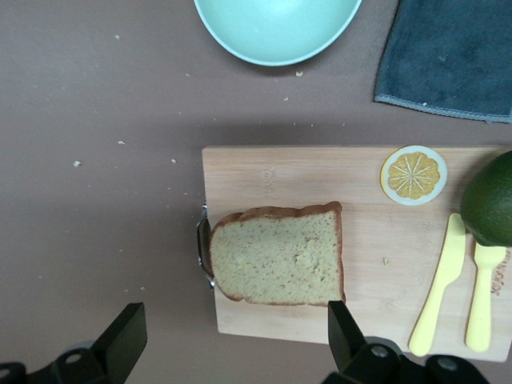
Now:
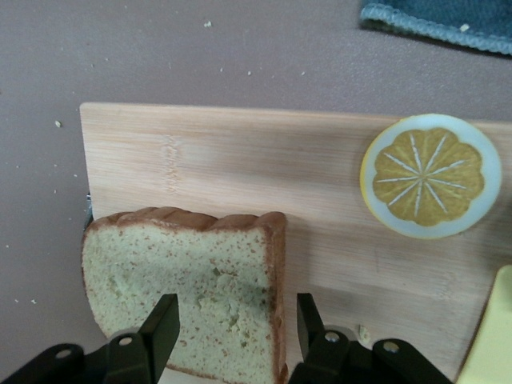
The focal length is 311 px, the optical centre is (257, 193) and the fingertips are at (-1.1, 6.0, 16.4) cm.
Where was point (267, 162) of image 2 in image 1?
[329, 175]
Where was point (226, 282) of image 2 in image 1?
[311, 244]
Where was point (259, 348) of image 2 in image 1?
[331, 278]
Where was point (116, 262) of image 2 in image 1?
[237, 244]
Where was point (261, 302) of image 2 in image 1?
[332, 252]
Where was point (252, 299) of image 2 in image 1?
[327, 251]
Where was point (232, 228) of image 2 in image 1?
[316, 213]
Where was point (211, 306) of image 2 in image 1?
[302, 260]
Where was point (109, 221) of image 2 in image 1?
[233, 219]
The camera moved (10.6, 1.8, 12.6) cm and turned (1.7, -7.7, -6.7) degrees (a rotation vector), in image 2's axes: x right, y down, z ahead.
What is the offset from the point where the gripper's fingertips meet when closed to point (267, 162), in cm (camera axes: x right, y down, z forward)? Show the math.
In image 1: (329, 175)
Lens distortion: small
Corrected for the turn = (329, 175) rotated by (-1.7, 7.7, 6.7) degrees = (376, 195)
Shift in x = 376 − 267 = 109 px
Pixels from centre = 376 − 257 = 119 px
Depth = (focal length × move right − pixels from centre × move ahead) ÷ shift = (311 × 10.6 − 119 × 12.6) ÷ 109 = (3296.6 − 1499.4) ÷ 109 = 1797.2 ÷ 109 = 16.5 cm
Right of the camera = (x − centre x) × depth ÷ focal length = (267 − 257) × 16.5 ÷ 311 = 0.5 cm
Down from the camera = (y − centre y) × depth ÷ focal length = (162 − 193) × 16.5 ÷ 311 = -1.6 cm
Offset = (right, down, depth) − fingertips = (0.5, -1.6, 16.5) − (-1.1, 6.0, 16.4) = (1.6, -7.6, 0.1) cm
If I closed now, would that point be between the fingertips? no
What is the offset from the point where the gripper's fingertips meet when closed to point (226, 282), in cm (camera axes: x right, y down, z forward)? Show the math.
In image 1: (311, 244)
Lens distortion: small
Corrected for the turn = (311, 244) rotated by (-1.7, 7.7, 6.7) degrees = (348, 264)
Shift in x = 348 − 226 = 122 px
Pixels from centre = 348 − 257 = 91 px
Depth = (focal length × move right − pixels from centre × move ahead) ÷ shift = (311 × 10.6 − 91 × 12.6) ÷ 122 = (3296.6 − 1146.6) ÷ 122 = 2150 ÷ 122 = 17.6 cm
Right of the camera = (x − centre x) × depth ÷ focal length = (226 − 257) × 17.6 ÷ 311 = -1.8 cm
Down from the camera = (y − centre y) × depth ÷ focal length = (282 − 193) × 17.6 ÷ 311 = 5.0 cm
Offset = (right, down, depth) − fingertips = (-1.8, 5.0, 17.6) − (-1.1, 6.0, 16.4) = (-0.7, -1.0, 1.2) cm
If I closed now, would that point be between the fingertips? maybe
